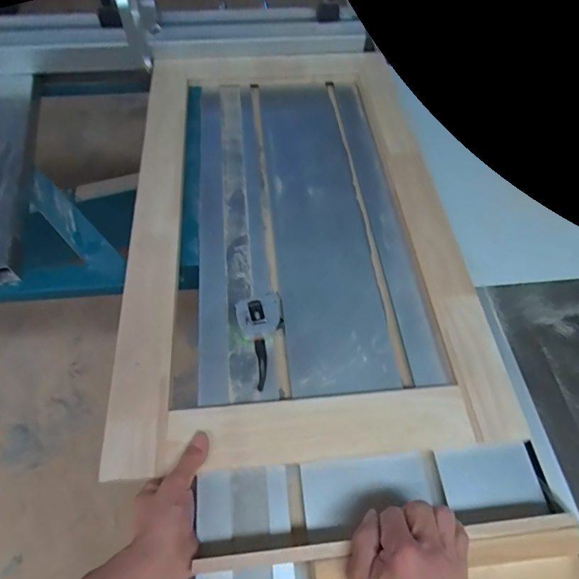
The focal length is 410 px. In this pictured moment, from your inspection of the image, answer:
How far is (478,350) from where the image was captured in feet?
1.73

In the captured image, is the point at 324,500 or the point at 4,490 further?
the point at 4,490

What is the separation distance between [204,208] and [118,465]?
398mm

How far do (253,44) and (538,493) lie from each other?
0.93m

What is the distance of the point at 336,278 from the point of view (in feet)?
2.04

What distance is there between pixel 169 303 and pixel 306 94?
0.56 meters

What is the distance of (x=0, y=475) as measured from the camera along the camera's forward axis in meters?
1.20

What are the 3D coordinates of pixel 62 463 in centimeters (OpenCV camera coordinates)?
(-66.8, 51.2, 121.8)

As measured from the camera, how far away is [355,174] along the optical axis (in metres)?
0.74

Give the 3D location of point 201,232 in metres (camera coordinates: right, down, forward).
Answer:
(-0.138, -0.090, 0.653)

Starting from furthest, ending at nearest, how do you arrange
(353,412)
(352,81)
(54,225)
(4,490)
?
1. (4,490)
2. (352,81)
3. (54,225)
4. (353,412)

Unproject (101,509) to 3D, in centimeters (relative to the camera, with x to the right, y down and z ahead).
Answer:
(-53.3, 62.3, 117.7)

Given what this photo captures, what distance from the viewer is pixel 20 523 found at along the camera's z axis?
3.777 ft

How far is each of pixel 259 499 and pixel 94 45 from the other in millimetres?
1025

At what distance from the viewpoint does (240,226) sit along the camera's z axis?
25.76 inches

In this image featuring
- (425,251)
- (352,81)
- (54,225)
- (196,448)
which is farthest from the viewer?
(352,81)

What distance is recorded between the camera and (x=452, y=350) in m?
0.54

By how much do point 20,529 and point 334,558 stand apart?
1.16 meters

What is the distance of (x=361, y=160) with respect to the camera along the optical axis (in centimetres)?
75.3

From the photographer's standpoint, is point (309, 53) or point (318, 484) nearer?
point (318, 484)

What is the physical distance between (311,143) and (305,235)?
0.23 m

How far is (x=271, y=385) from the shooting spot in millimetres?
531

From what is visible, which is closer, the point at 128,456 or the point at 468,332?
the point at 128,456
